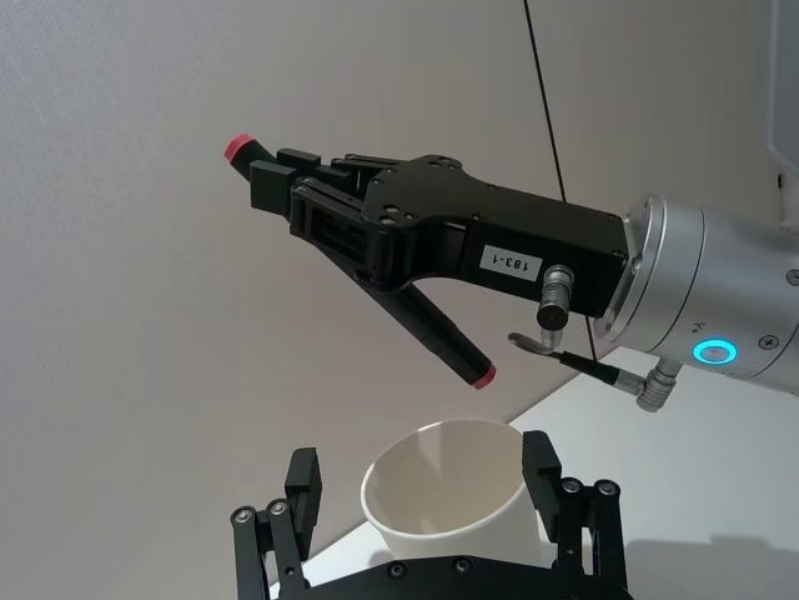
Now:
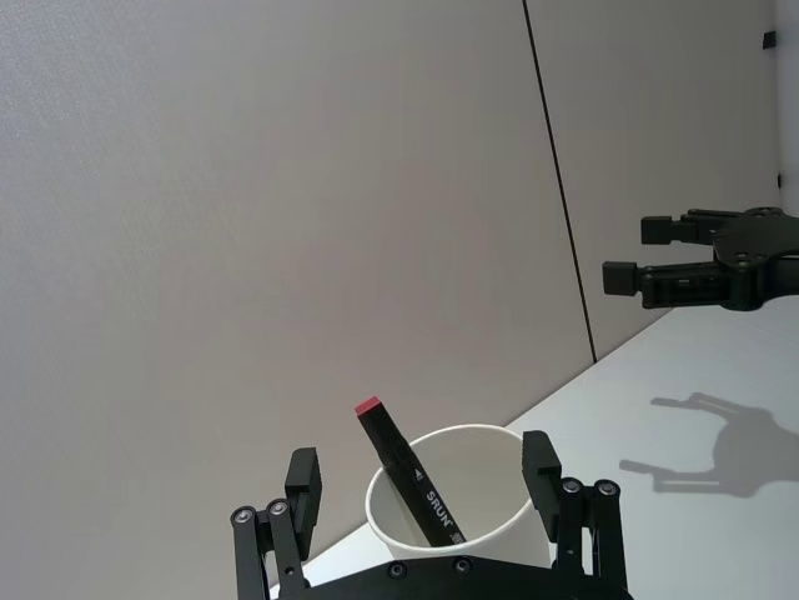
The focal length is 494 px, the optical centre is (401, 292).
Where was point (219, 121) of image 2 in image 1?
[219, 119]
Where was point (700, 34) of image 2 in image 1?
[701, 35]
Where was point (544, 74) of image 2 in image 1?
[545, 74]
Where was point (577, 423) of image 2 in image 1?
[576, 423]
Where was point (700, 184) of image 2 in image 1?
[701, 185]
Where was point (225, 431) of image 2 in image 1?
[223, 430]
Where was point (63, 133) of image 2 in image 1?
[62, 129]
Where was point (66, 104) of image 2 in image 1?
[66, 100]
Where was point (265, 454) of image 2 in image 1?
[263, 453]
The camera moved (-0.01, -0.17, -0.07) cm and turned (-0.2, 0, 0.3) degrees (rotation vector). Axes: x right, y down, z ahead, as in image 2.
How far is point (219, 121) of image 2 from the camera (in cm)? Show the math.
Match in image 1: (219, 119)
Lens distortion: small
Without the rotation = (219, 119) rotated by (0.2, 0, -0.3) degrees = (218, 118)
Parallax in y = 118 − 121 = -3 px, too small to triangulate
Depth by eye ≈ 30.5 cm
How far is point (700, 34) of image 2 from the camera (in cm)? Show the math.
Match in image 1: (701, 35)
Lens distortion: small
Without the rotation = (701, 35) rotated by (0.2, 0, -0.3) degrees = (700, 31)
Parallax in y = 31 − 34 = -3 px, too small to triangulate
Depth by eye ≈ 53.6 cm
